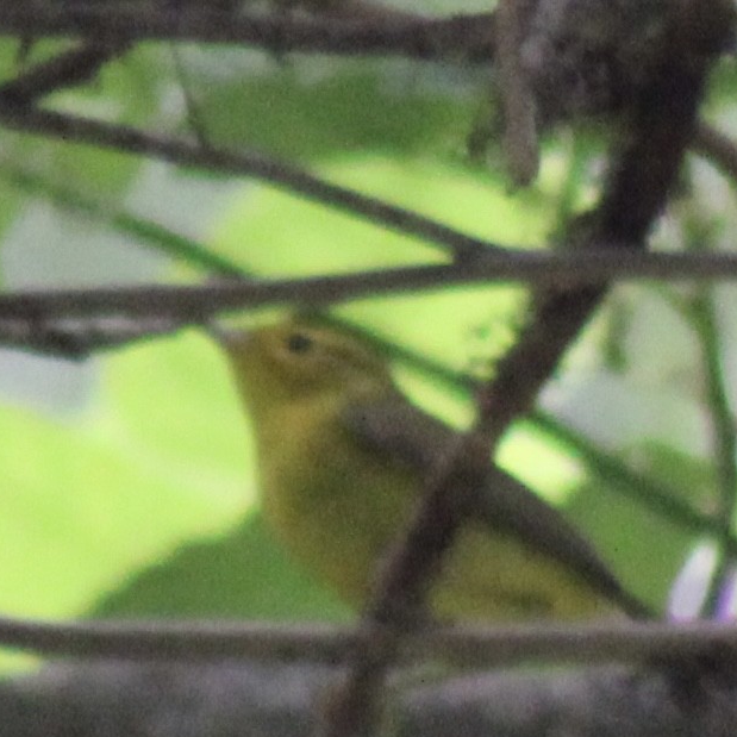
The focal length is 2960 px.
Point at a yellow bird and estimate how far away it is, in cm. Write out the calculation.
Pixel: (380, 479)
Edges: (217, 335), (643, 612)
Span in the image = √((643 - 217)² + (612 - 335)²) = 508 px
True span ≈ 9.0 cm
Distance from the camera = focal length × true span / span in the image = 2960 × 9.0 / 508 = 52.4 cm
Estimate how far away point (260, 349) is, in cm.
56.6
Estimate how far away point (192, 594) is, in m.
0.505
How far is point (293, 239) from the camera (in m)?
0.510
